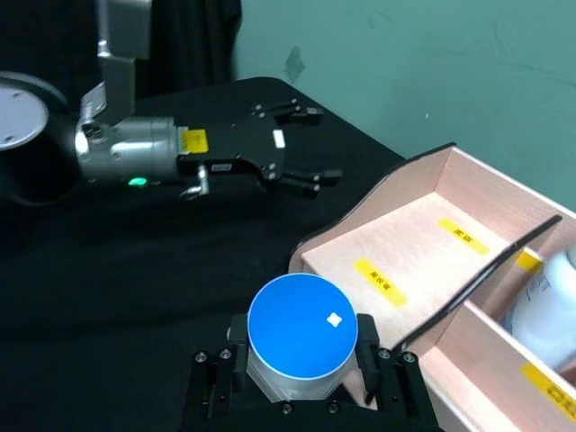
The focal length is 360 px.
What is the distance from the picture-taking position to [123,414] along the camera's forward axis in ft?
0.91

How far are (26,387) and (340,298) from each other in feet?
0.95

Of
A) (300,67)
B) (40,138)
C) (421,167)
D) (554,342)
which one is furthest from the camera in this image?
(300,67)

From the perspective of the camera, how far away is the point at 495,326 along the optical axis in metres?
0.23

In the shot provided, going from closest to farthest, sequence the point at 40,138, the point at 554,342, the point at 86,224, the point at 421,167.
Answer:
the point at 554,342, the point at 40,138, the point at 421,167, the point at 86,224

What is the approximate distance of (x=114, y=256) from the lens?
0.39m

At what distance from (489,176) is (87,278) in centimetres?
40.5

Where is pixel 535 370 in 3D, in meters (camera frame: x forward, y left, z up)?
(0.212, -0.151, -0.093)

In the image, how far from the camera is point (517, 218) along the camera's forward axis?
0.991 ft

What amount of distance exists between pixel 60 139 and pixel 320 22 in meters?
0.52

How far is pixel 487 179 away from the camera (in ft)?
1.03

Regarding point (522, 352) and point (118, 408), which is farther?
point (118, 408)

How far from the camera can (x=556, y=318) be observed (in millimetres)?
201

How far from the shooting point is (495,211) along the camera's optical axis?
0.32m

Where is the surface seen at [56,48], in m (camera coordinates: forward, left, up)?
(0.795, 0.520, 0.381)

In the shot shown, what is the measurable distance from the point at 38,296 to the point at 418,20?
1.850ft

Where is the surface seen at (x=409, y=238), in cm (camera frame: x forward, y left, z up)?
(31.7, -11.0, -2.0)

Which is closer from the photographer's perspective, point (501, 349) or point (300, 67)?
point (501, 349)

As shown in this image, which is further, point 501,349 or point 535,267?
point 535,267

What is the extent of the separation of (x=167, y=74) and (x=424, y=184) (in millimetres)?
819

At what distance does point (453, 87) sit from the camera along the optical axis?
1.538 ft

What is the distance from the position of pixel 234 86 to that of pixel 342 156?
0.32m

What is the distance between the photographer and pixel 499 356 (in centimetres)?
23.0
